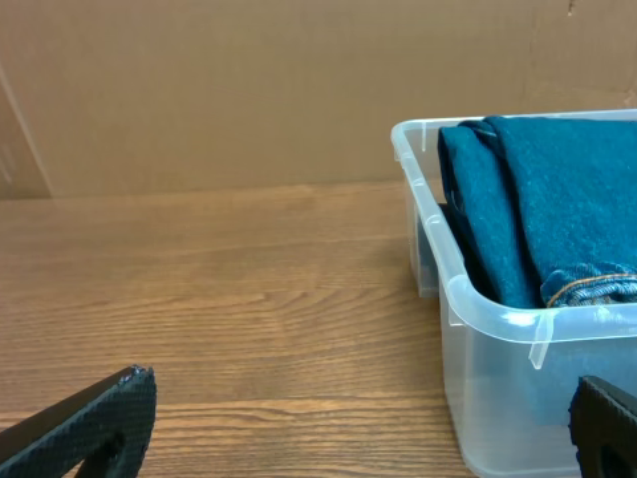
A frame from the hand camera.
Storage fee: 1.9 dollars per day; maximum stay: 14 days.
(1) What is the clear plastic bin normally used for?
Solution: Storing or carrying things
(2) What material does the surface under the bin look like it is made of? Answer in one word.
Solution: Wood
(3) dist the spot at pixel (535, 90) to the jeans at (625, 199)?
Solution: ~357 millimetres
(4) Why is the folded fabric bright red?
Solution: It isn't red; it's blue.
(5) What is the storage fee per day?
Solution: 1.9 dollars
